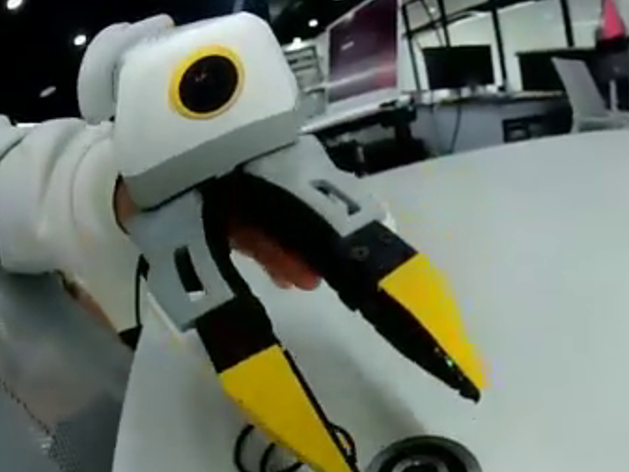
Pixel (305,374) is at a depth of 0.2 m.
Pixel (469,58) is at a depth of 2.4 m.
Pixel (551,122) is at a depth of 1.8 m.
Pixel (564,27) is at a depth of 2.5 m.
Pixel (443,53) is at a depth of 2.4 m.
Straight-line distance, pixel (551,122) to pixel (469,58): 0.9 m.
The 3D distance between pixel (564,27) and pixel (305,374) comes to 3.6 m.
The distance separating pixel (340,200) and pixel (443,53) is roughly 2.7 m.
